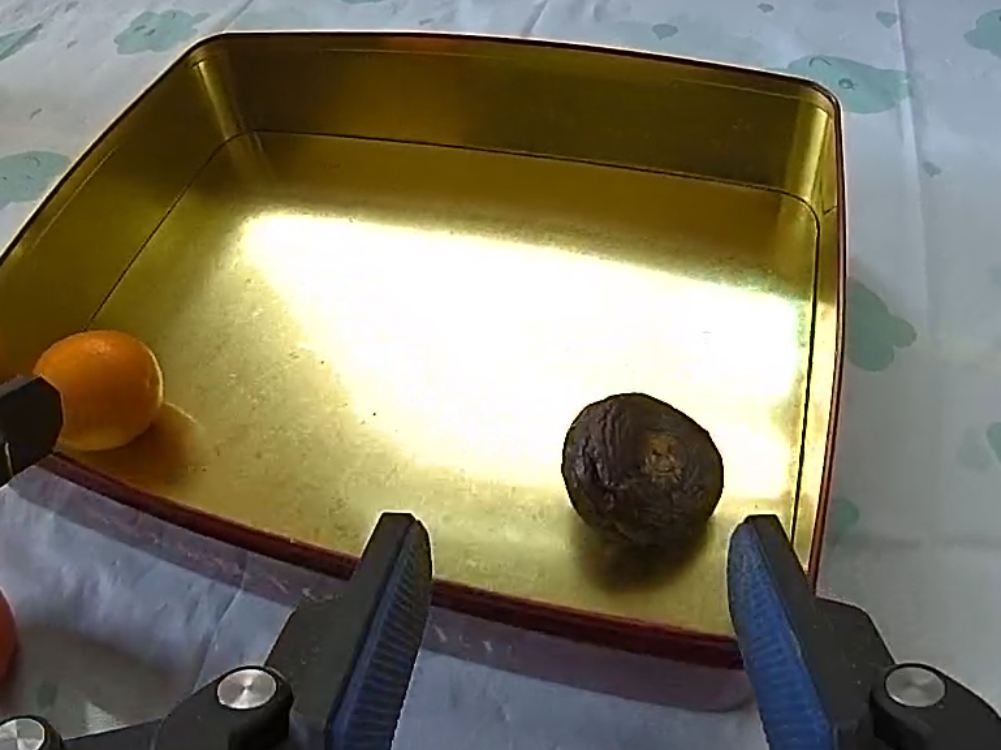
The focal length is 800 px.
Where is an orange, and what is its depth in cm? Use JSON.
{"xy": [100, 384], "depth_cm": 19.6}
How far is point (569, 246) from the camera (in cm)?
25.9
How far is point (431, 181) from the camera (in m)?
0.282
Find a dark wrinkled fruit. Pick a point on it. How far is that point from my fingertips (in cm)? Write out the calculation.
Where the fingertips would meet: pixel (583, 551), depth: about 12.9 cm
Dark wrinkled fruit: pixel (643, 469), depth: about 17.8 cm
Forward = object depth - fingertip depth = 17.8 - 12.9 = 4.9 cm
Right of the fingertips: about 1.4 cm
Down from the fingertips: about -0.5 cm
Straight-line distance = sqrt(forward^2 + right^2 + down^2) = sqrt(4.9^2 + 1.4^2 + (-0.5)^2) = 5.1 cm
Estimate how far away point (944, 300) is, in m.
0.240
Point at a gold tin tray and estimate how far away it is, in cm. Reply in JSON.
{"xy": [451, 279], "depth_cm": 25.3}
